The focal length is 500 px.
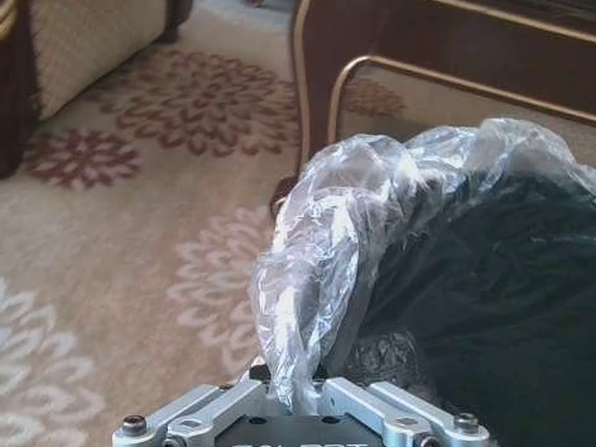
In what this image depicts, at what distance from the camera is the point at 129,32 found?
1.166m

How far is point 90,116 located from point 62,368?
64.2 centimetres

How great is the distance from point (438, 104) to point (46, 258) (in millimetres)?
1255

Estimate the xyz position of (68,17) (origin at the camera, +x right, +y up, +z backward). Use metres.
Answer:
(-0.410, 0.369, -0.884)

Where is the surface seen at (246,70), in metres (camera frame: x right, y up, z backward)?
(-0.148, 0.435, -1.446)

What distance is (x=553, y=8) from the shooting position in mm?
653

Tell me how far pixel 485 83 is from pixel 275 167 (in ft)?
1.499

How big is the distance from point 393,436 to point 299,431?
2.7cm

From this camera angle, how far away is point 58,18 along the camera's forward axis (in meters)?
0.854

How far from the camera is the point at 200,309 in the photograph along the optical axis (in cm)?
69.0

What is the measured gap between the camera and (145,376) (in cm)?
58.2

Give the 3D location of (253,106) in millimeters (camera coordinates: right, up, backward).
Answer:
(-114, 290, -1265)

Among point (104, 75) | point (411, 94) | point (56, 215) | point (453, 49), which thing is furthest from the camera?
point (411, 94)

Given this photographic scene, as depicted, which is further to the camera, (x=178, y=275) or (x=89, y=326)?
(x=178, y=275)

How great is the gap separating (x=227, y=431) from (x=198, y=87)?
4.033ft

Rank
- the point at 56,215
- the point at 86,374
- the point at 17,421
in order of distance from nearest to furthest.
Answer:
the point at 17,421 → the point at 86,374 → the point at 56,215

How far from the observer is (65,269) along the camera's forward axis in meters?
0.686

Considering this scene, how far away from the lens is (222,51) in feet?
4.998

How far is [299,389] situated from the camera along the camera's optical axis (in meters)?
0.171

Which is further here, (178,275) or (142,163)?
(142,163)

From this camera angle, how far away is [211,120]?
1.152 metres

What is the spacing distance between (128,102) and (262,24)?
85.8 centimetres

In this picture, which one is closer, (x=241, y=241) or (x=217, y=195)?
(x=241, y=241)
